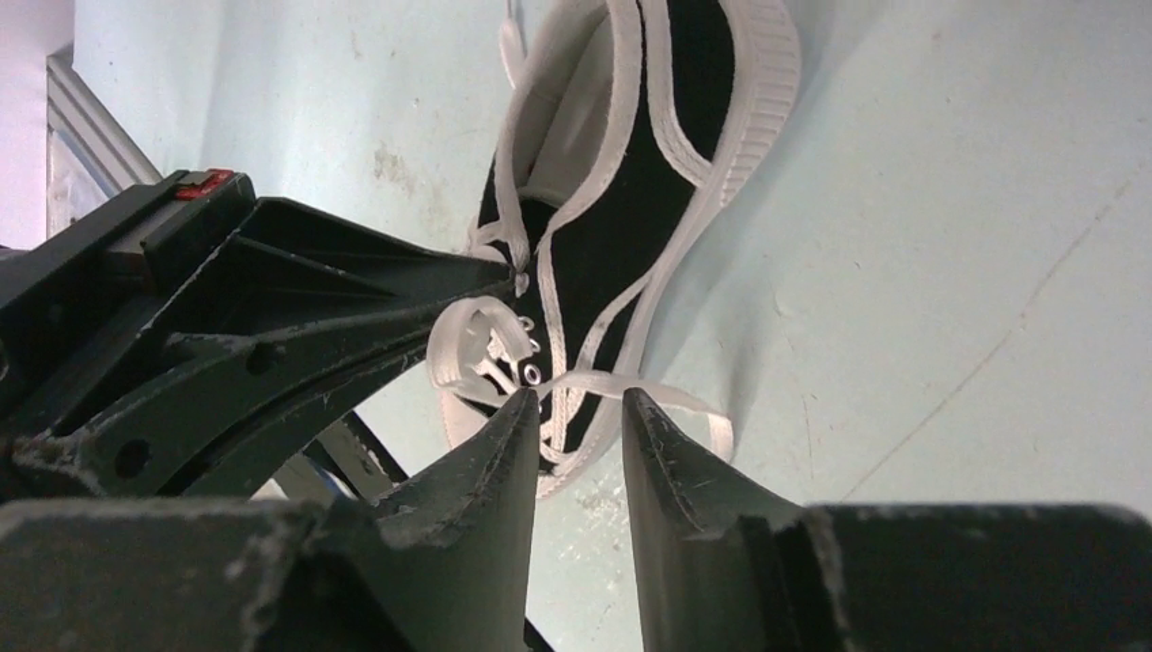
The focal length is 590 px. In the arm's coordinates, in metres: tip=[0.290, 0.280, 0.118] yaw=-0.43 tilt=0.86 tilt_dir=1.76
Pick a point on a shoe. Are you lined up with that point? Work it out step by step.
Shoe: pixel (658, 80)
Spot straight below the gripper: (731, 319)
Offset right in the picture ≈ 0.004 m
Offset up in the picture ≈ 0.079 m
Picture right, in the arm's axes = (cos(yaw), sin(yaw)) = (cos(-0.43), sin(-0.43)) = (0.909, -0.417)
Picture up, in the arm's axes = (-sin(yaw), cos(yaw)) = (0.417, 0.909)
Move = offset right · picture right + offset up · picture up = 0.004 · (0.909, -0.417) + 0.079 · (0.417, 0.909) = (0.037, 0.070) m
New position = tip + move = (0.290, 0.280) + (0.037, 0.070) = (0.327, 0.350) m
Distance to move = √(0.037² + 0.070²) = 0.079 m
Lined up (within 0.02 m)? 0.079 ≥ 0.02, so no
